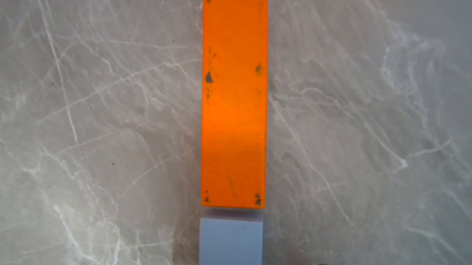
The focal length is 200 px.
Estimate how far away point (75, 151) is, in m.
0.111
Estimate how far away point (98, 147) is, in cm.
11.0
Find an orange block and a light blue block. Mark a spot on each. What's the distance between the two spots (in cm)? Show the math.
Orange block: pixel (234, 81), depth ~ 8.8 cm
Light blue block: pixel (231, 230), depth ~ 9.0 cm
Gap in the image plane ~ 6.1 cm
Depth gap = 9.0 - 8.8 = 0.2 cm
Total distance = sqrt(gap in the image plane**2 + depth gap**2) = sqrt(6.1**2 + 0.2**2) = 6.1 cm
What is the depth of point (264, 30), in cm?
8.7
